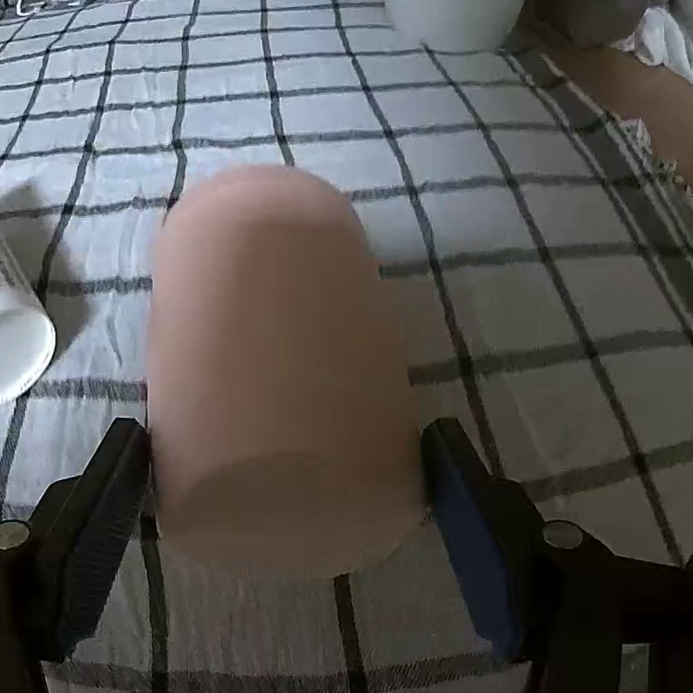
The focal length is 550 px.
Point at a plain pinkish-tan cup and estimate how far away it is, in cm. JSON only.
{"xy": [278, 389], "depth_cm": 10.6}
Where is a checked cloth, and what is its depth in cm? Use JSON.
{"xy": [572, 307], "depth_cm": 21.8}
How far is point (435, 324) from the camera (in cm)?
21.6
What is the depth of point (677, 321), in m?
0.209
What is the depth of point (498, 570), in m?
0.065
